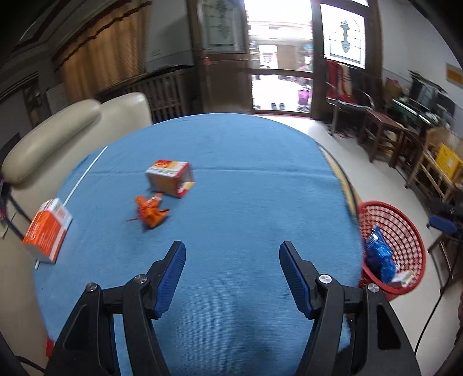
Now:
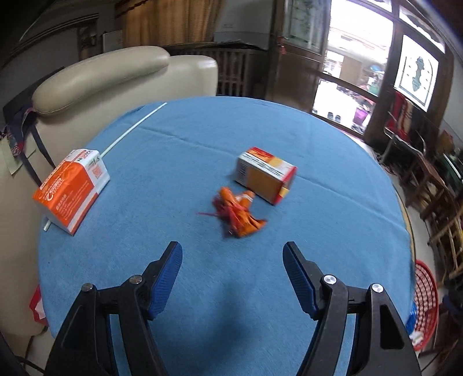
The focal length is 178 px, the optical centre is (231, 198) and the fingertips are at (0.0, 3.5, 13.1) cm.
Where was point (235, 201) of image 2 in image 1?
[145, 203]
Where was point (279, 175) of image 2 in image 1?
[173, 173]
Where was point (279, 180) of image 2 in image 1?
[172, 177]
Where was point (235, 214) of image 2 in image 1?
[143, 212]
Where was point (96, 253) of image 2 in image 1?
[70, 268]
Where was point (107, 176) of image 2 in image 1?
[69, 216]
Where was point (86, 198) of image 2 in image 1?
[58, 234]
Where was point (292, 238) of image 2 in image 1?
[196, 217]
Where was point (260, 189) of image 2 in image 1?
[166, 189]
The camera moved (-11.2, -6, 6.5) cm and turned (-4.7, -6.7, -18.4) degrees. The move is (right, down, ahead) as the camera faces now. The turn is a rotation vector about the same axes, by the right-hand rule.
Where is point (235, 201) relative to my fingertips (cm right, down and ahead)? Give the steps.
In image 1: (145, 203)
Lens distortion: too large to triangulate
Estimated depth ≈ 22.9 cm
Right of the camera = (x - centre x) · depth / focal length = (235 - 231) · 22.9 / 178 = 0.5 cm
Down from the camera = (y - centre y) · depth / focal length = (201 - 198) · 22.9 / 178 = 0.4 cm
From the fingertips = (right, down, depth) - fingertips = (0.5, 0.4, 22.9) - (0.0, 3.5, 13.1) = (0.5, -3.1, 9.8) cm
Would closing now pinch that exact spot? no
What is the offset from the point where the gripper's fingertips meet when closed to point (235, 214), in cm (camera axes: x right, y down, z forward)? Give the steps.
In image 1: (143, 212)
Lens distortion: too large to triangulate
Estimated depth ≈ 21.9 cm
Right of the camera = (x - centre x) · depth / focal length = (235 - 231) · 21.9 / 178 = 0.5 cm
Down from the camera = (y - centre y) · depth / focal length = (214 - 198) · 21.9 / 178 = 2.0 cm
From the fingertips = (right, down, depth) - fingertips = (0.5, 2.0, 21.9) - (0.0, 3.5, 13.1) = (0.5, -1.5, 8.8) cm
Would closing now pinch that exact spot? no
